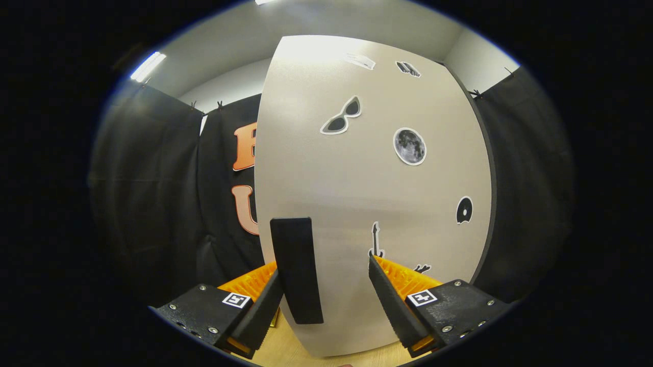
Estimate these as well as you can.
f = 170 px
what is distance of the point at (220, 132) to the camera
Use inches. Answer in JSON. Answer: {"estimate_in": 32.8}
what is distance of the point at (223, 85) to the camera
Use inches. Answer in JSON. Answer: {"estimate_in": 36.4}
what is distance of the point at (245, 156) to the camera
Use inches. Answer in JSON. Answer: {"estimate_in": 31.2}
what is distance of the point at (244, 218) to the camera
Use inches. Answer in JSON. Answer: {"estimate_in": 30.7}
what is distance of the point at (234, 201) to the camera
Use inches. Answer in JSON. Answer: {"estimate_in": 31.2}
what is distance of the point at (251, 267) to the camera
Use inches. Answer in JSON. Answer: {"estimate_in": 31.2}
